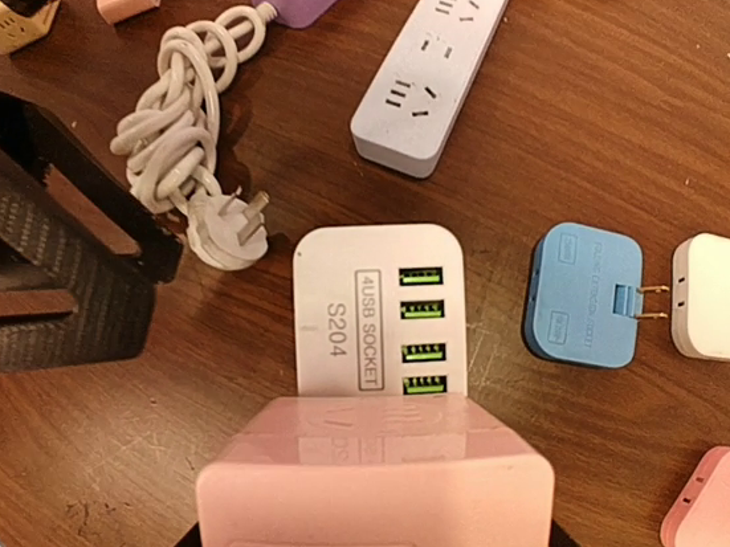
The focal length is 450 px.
Input: From this vantage point, how far off is the spot at (x=486, y=101)? Roughly is fine.
Output: 23 cm
Input: Can you tell if the spot at (x=649, y=502) is more than 11 cm away from the camera?
Output: Yes
Input: How much distance separates the camera from the spot at (x=313, y=236)? Roughly is fine.
Output: 13 cm
Input: Where along the depth axis is the spot at (x=358, y=519), counting from the camera? Roughly is fine.
Output: 6 cm
Input: distance from camera to the spot at (x=525, y=154)? Roughly is fine.
Output: 22 cm
Input: Give the depth of the spot at (x=453, y=69) relative to the camera. Roughly is fine.
Output: 21 cm
